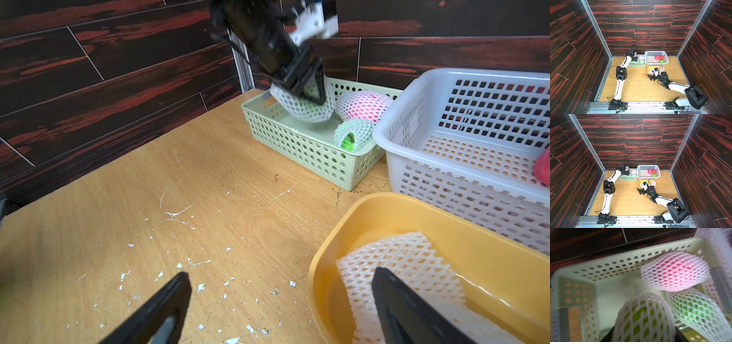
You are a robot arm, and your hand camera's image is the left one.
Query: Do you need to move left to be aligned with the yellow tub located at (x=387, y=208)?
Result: no
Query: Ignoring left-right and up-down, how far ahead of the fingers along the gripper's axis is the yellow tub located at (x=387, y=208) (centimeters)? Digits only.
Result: 12.7
